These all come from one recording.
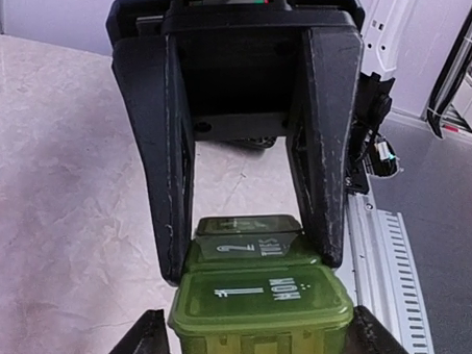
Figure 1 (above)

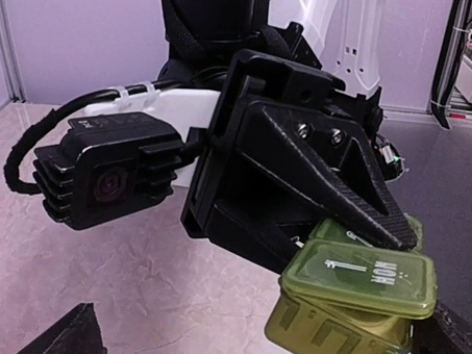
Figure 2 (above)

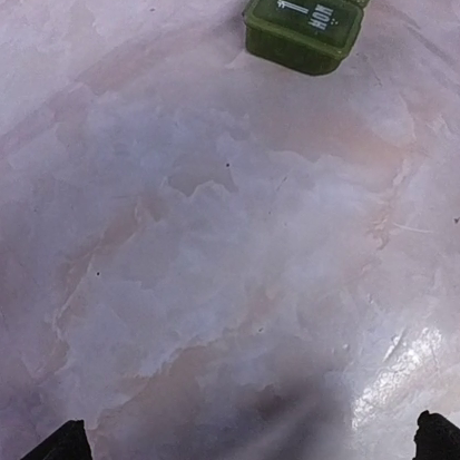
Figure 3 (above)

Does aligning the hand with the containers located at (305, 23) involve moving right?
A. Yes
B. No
A.
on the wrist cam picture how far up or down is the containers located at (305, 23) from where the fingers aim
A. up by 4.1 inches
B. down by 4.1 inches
A.
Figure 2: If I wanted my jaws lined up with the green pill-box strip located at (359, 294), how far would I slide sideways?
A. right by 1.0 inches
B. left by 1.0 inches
A.
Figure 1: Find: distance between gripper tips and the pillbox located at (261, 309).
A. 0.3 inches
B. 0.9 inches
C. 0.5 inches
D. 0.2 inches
B.
